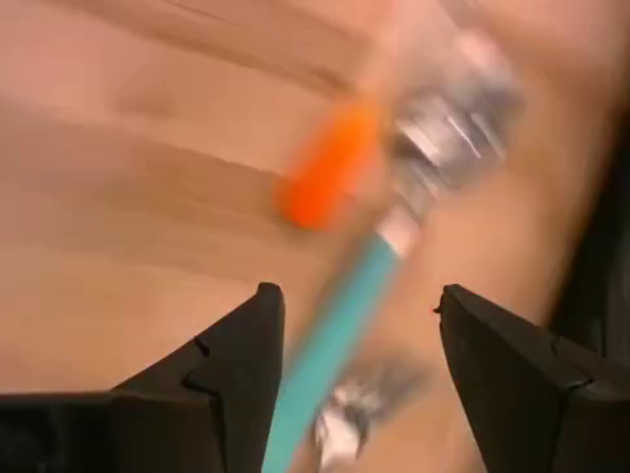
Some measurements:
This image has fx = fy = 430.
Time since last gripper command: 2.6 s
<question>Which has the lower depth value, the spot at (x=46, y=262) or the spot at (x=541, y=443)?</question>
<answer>The nearer one is the spot at (x=541, y=443).</answer>
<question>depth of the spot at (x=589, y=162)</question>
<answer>Maybe 24.3 centimeters.</answer>
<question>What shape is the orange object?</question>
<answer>It is short and elongated with a rounded end.</answer>
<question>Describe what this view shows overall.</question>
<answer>The view is blurry and looks down at a wooden surface between two black gripper fingers. A tool with a teal handle and a shiny metallic end lies across the middle, with a small orange object beside it. Another shiny, silvery item is near the bottom, and there is a dark area along the right edge.</answer>
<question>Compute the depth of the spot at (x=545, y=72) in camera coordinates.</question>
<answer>The camera is 22.2 centimeters from the spot at (x=545, y=72).</answer>
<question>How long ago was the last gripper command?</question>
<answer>2.6 s</answer>
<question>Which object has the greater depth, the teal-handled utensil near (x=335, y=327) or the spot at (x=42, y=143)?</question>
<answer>That would be the teal-handled utensil near (x=335, y=327).</answer>
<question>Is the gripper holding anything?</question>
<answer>Nothing clearly in its grip</answer>
